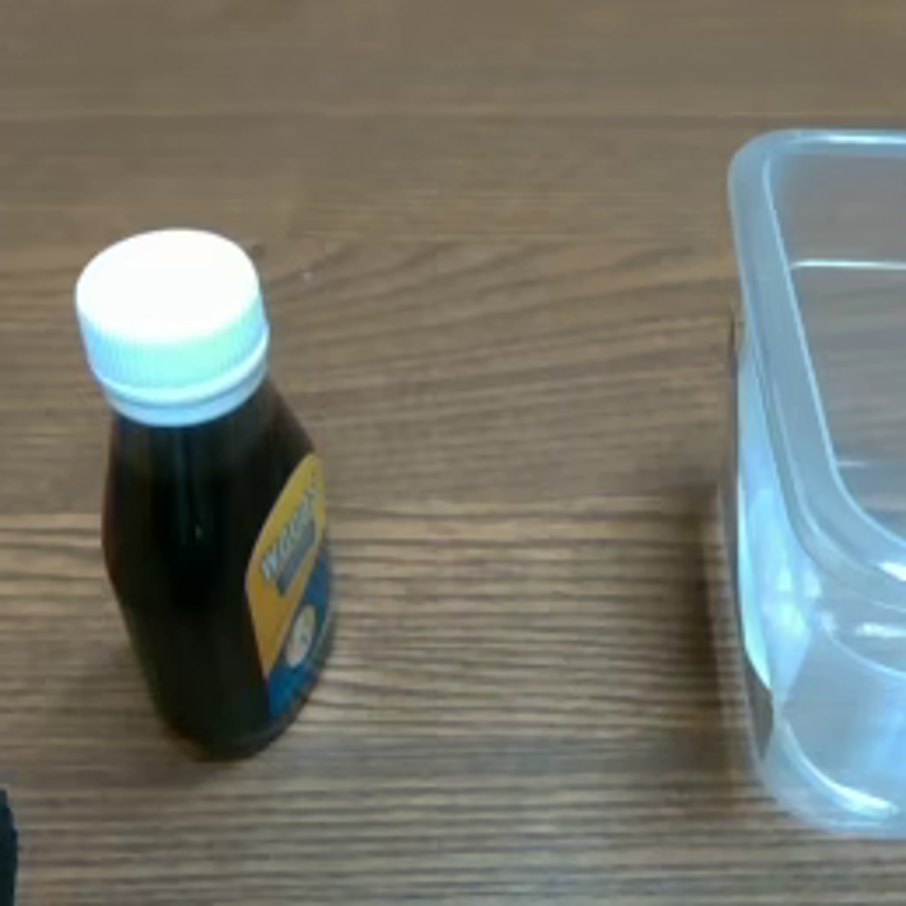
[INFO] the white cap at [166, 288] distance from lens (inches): 7
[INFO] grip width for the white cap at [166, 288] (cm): 3
